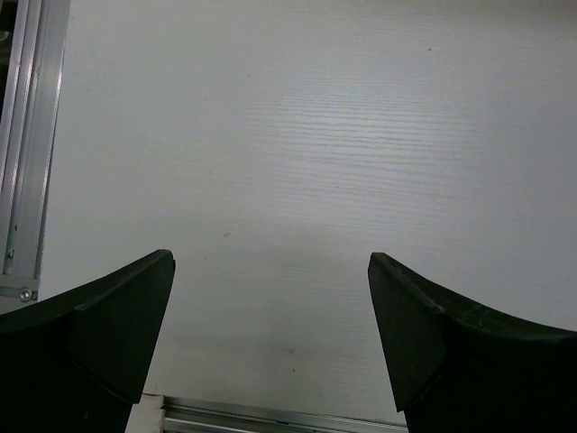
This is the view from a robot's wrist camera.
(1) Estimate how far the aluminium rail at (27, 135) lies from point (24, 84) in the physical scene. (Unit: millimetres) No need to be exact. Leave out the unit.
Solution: 50
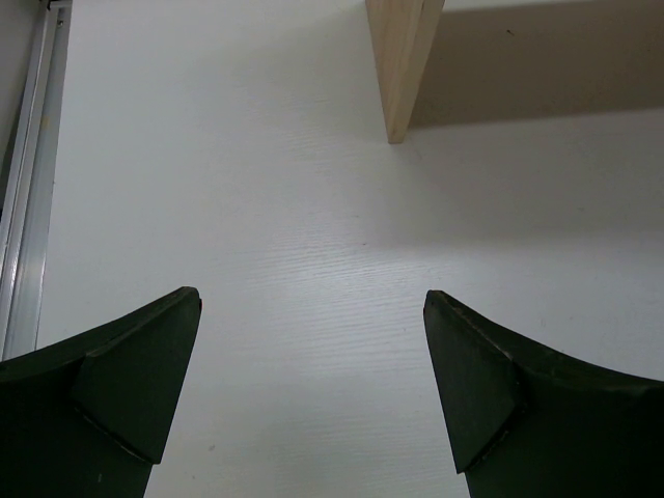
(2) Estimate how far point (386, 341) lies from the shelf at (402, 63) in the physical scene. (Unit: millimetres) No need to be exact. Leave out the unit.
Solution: 232
